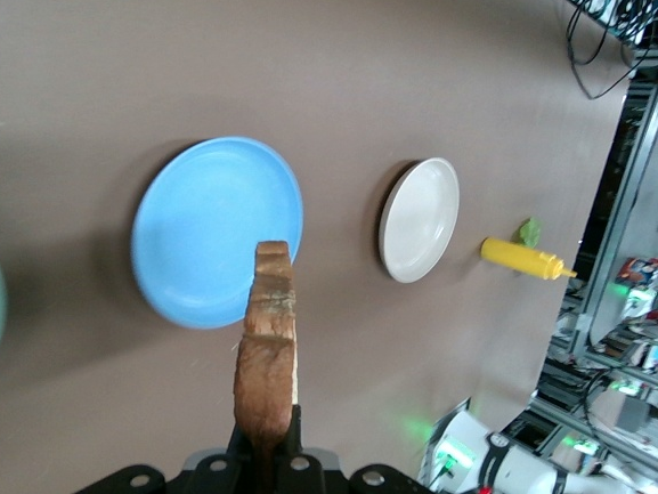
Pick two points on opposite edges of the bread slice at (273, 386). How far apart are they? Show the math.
Real size: about 1.7 cm
Opposite edges: (234, 386), (297, 386)
Size in pixels = 297 - 234 = 63 px
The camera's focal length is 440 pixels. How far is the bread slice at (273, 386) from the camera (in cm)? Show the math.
Depth = focal length * real size / size in pixels = 440 * 1.7 / 63 = 11.9 cm
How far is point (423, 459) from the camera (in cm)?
108.6
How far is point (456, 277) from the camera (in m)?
0.904
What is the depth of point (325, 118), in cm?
53.1
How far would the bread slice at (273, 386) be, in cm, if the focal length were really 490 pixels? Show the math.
Depth = focal length * real size / size in pixels = 490 * 1.7 / 63 = 13.2 cm
